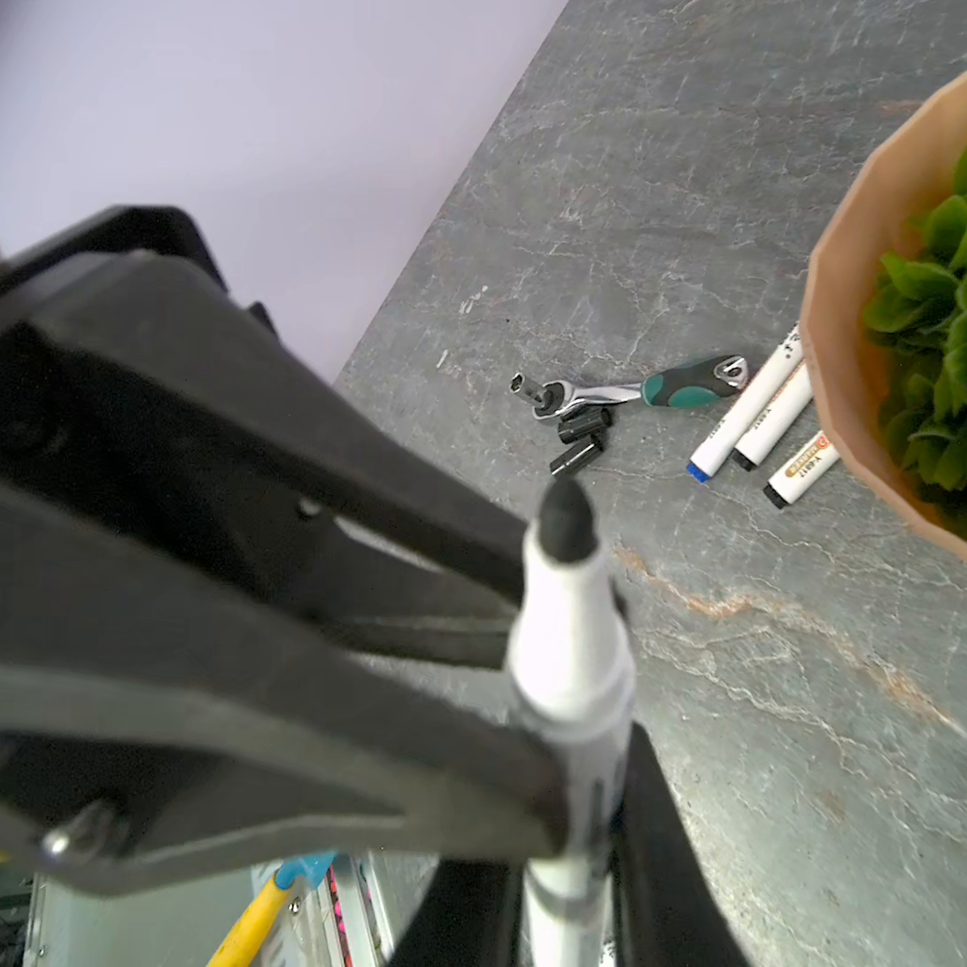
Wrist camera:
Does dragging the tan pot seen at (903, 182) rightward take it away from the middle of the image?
Yes
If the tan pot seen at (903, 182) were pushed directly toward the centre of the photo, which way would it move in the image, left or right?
Left
